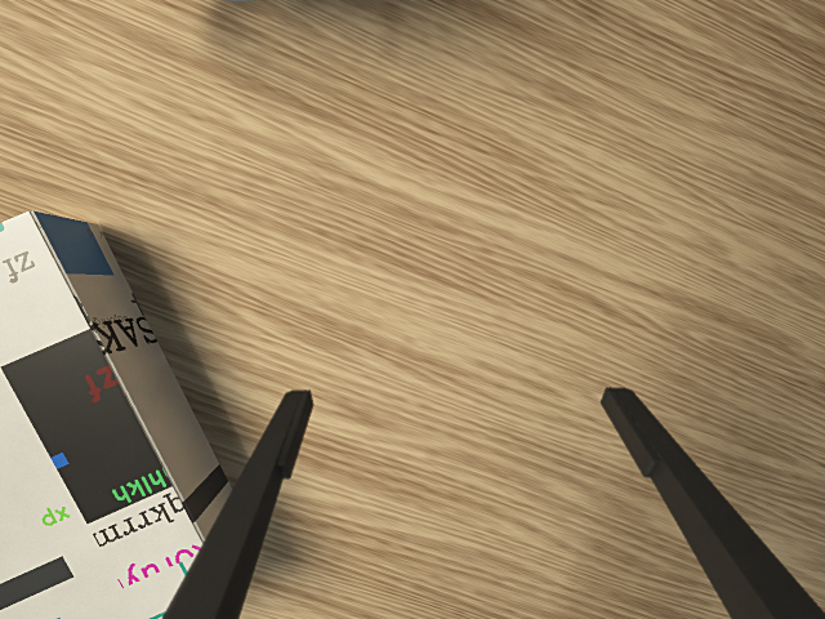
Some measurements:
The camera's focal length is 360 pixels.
**Tell me the gap between the fingertips and the spot at pixel (343,13). (Unit: centimeters) A rough figure will do.**
20 centimetres

**Is the book located at the right of the gripper, in this picture? Write 1 for yes and 0 for no.**
0

**what's the forward distance to the book from the fingertips along the gripper's axis
(Unit: centimeters) A rough figure will do.**
4 centimetres

**How far forward, along the gripper's axis, is the spot at pixel (717,285) from the tips of the jaws? (Unit: centimeters) A rough figure will do.**
12 centimetres

**How far does the spot at pixel (717,285) sit to either side of the jaws? (Unit: centimeters) A rough figure will do.**
17 centimetres to the right

